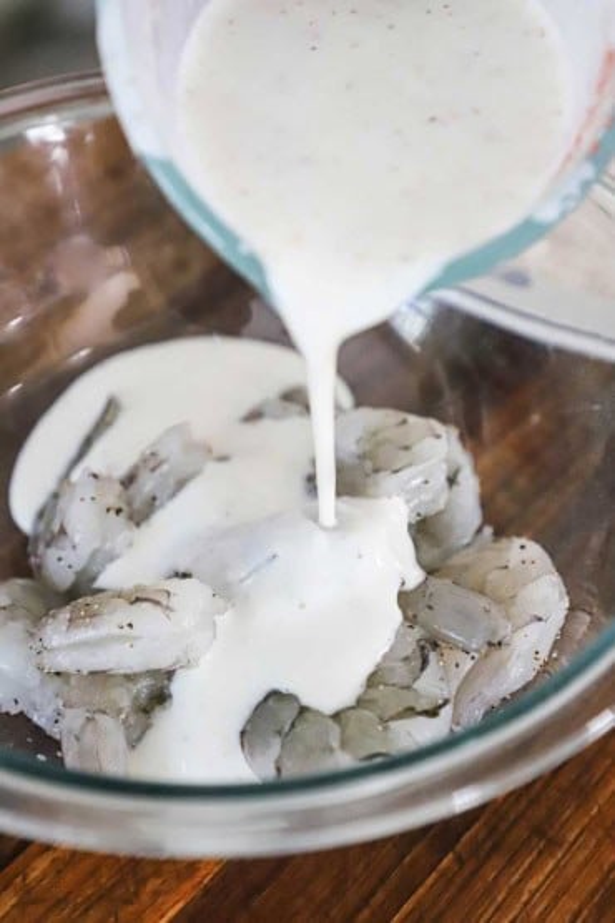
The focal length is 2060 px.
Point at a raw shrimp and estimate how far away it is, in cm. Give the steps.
Position in the image: (358, 724)
Endpoints: (248, 760), (444, 676)
Apparent span = sqrt((444 - 248)^2 + (760 - 676)^2) = 213 px
Physical span: about 5.2 cm
Distance = focal length * physical span / apparent span = 2060 * 5.2 / 213 = 50.3 cm
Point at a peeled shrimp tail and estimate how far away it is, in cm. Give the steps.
Position in the image: (130, 629)
Endpoints: (35, 647), (226, 607)
Apparent span = sqrt((226 - 35)^2 + (647 - 607)^2) = 195 px
Physical span: about 4.8 cm
Distance = focal length * physical span / apparent span = 2060 * 4.8 / 195 = 50.7 cm
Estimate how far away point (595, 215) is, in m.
0.581
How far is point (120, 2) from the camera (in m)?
0.474
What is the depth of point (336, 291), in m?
0.470
